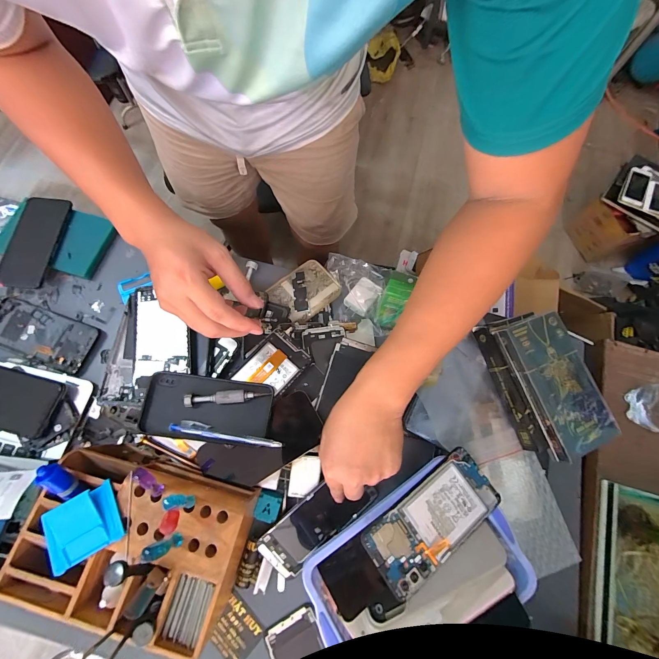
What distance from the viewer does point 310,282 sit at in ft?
1.630

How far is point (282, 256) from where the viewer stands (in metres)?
1.246

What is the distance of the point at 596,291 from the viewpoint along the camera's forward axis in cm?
129.9

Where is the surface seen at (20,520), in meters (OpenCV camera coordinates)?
(-0.372, 0.230, 0.362)

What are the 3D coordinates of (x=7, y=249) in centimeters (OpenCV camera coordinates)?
(-51.4, -12.8, 48.1)

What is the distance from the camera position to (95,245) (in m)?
0.496

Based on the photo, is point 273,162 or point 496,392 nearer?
point 496,392

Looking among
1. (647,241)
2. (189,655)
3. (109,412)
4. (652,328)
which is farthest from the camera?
(647,241)

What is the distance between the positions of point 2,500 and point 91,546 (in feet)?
0.499

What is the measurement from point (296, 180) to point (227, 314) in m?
0.382

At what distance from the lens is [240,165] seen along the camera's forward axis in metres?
0.539

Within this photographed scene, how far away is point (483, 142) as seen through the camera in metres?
0.242

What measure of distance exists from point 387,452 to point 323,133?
0.488 meters

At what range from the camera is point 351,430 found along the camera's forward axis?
31.6cm

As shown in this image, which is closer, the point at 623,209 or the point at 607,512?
the point at 607,512

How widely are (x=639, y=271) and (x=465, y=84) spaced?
5.194 feet

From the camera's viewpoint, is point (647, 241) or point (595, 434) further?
point (647, 241)

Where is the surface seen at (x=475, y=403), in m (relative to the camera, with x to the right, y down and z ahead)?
(0.209, 0.106, 0.431)

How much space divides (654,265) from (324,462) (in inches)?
64.67

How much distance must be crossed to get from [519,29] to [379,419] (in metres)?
0.310

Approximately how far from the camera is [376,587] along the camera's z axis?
0.399 m

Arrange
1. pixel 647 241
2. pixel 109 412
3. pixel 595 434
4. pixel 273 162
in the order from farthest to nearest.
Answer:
1. pixel 647 241
2. pixel 273 162
3. pixel 109 412
4. pixel 595 434

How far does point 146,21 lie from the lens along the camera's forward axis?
21.1 cm
